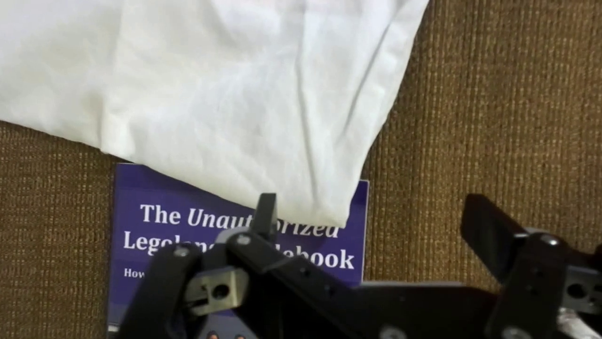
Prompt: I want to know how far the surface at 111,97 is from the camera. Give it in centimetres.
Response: roughly 20.4 cm

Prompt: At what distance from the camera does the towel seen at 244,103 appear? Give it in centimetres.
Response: roughly 19.1 cm

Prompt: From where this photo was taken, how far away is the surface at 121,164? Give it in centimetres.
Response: roughly 21.4 cm

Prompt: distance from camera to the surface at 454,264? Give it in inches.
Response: roughly 7.8 in

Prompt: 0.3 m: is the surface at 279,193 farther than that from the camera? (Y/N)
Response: N

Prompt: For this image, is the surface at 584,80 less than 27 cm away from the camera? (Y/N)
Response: Y

